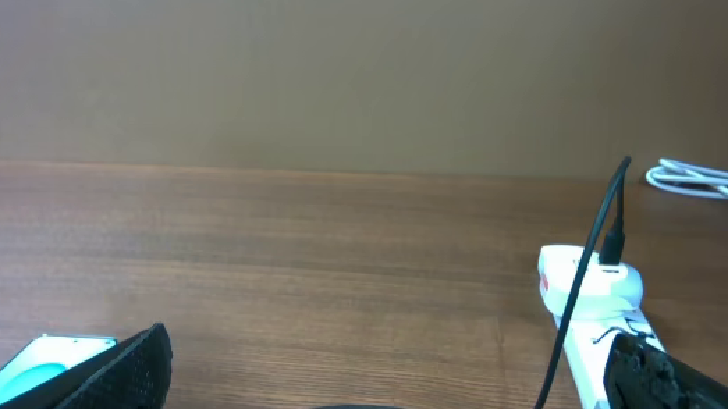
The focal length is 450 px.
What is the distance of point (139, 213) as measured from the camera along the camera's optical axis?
54.9cm

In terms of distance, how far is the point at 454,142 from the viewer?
61.0cm

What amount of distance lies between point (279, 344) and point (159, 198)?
320 millimetres

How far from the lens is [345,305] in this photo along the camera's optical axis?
0.393m

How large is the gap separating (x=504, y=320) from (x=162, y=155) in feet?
1.766

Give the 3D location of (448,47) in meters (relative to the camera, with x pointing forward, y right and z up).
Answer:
(0.554, 0.107, 0.196)

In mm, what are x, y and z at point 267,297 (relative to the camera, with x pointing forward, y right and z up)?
(405, -83, -81)

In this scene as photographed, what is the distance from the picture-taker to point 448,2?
1.735 ft

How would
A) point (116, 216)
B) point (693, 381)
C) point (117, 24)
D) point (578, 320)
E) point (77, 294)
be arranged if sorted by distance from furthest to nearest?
point (117, 24)
point (116, 216)
point (77, 294)
point (578, 320)
point (693, 381)

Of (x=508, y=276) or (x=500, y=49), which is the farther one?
(x=500, y=49)

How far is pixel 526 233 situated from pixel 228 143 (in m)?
0.422

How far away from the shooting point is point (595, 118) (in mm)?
572

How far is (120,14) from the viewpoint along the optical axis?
58.6 centimetres

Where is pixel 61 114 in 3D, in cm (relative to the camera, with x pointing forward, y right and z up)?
(66.4, -43.2, 12.9)

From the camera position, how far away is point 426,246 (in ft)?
1.542

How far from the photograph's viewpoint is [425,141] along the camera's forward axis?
2.018ft

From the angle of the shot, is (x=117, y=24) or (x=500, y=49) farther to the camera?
(x=117, y=24)

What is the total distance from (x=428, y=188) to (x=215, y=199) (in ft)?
0.890

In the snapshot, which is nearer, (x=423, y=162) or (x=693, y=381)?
(x=693, y=381)

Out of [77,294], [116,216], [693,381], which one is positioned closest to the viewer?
[693,381]

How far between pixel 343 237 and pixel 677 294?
32.3cm

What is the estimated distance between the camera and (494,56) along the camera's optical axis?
55.1 centimetres

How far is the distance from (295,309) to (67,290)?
0.212m
